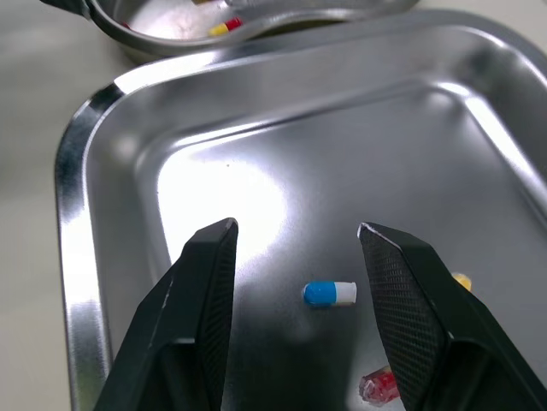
what depth is the blue-white capsule at (330,293) at
(in cm) Leave out the unit. -> 12.1
whats closer to the camera the surface at (353,359) or the surface at (285,119) -> surface at (353,359)
Now find how far the blue-white capsule at (330,293) is from the surface at (285,119). (in cm) Leave out the unit. -> 8.3
which is nearer, the surface at (153,163) or the surface at (245,327) -> surface at (245,327)
Depth to the surface at (193,67), please. (in cm) Leave out the unit. -> 14.1
Report the depth value at the surface at (197,284). (in cm) Leave out the unit. -> 6.6
distance from camera to the surface at (279,19)? (in cm) Leave out the unit. -> 15.0
